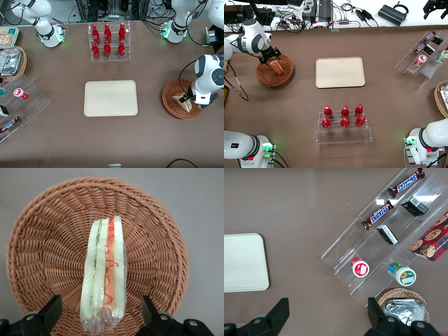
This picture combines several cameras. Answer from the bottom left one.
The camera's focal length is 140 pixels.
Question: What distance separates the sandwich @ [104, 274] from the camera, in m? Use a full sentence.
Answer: The distance from the camera to the sandwich @ [104, 274] is 0.162 meters.

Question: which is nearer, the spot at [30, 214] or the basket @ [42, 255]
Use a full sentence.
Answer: Of the spot at [30, 214] and the basket @ [42, 255], the lower depth value goes to the spot at [30, 214].

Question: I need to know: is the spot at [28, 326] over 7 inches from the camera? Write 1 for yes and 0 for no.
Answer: 0

